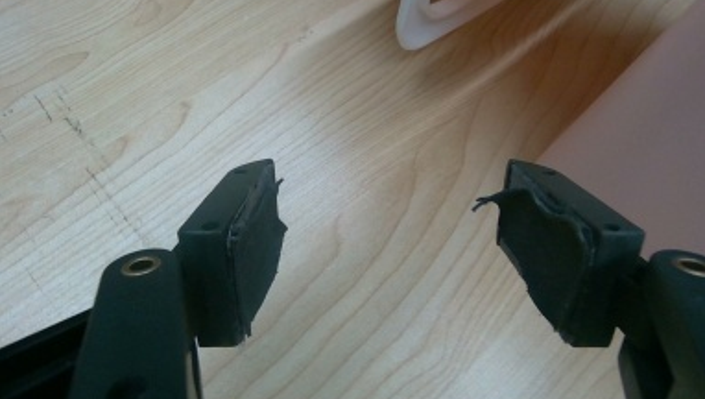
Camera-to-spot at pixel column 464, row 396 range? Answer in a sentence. The depth of the spot at pixel column 464, row 396 is 0.162 m.
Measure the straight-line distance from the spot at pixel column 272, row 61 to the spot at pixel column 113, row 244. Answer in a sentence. From the spot at pixel column 272, row 61 to the spot at pixel column 113, row 244 it is 0.121 m.
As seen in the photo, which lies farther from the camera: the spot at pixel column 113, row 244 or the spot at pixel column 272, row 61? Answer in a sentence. Between the spot at pixel column 113, row 244 and the spot at pixel column 272, row 61, the greater distance from the camera belongs to the spot at pixel column 272, row 61.
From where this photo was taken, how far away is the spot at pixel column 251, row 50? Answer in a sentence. The camera sees the spot at pixel column 251, row 50 at a depth of 0.221 m.
